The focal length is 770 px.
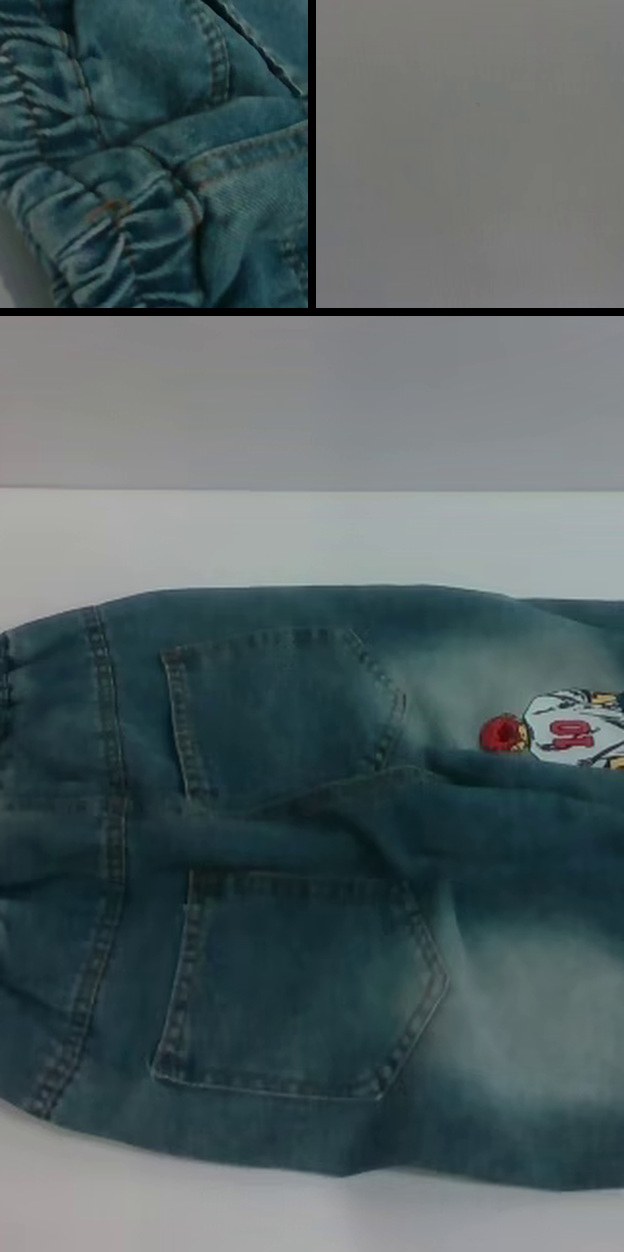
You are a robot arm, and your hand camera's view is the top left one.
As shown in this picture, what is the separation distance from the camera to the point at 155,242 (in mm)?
213

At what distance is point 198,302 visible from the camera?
21.9 centimetres

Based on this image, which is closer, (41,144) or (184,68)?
(41,144)

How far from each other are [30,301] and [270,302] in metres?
0.075

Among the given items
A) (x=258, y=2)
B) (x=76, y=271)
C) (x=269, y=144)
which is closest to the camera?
(x=76, y=271)

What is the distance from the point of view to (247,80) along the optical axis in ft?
0.912

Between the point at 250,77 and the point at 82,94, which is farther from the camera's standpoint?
the point at 250,77

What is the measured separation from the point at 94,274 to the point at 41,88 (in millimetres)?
55

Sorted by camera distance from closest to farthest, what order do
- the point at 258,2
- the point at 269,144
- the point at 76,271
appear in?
1. the point at 76,271
2. the point at 269,144
3. the point at 258,2

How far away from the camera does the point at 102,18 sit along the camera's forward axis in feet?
0.799

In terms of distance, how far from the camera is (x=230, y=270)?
23.0 centimetres

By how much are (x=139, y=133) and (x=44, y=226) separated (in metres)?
0.051

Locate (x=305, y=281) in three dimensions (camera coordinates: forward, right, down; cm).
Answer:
(25.7, 5.0, 4.2)

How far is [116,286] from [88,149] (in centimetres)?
4.1

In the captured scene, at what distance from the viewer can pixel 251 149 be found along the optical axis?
0.239 m

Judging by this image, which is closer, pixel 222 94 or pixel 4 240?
pixel 4 240

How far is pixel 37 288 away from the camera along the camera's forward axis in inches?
8.62

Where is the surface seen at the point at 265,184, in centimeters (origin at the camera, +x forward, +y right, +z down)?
(23.6, 3.4, 0.9)

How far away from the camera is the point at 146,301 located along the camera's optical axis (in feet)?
0.685

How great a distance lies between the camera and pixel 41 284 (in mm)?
220

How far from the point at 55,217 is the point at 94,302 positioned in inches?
0.97

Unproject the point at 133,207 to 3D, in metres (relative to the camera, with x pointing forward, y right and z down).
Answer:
(0.212, -0.006, 0.015)
